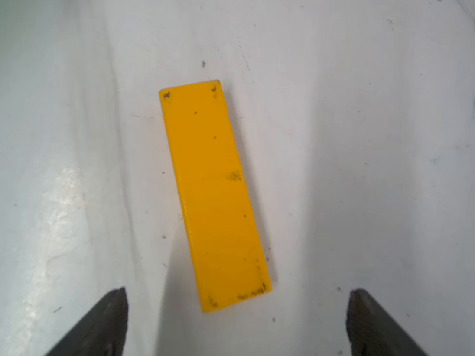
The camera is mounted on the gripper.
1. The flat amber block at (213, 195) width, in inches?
1.1 inches.
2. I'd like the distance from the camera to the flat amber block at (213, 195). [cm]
12.2 centimetres.
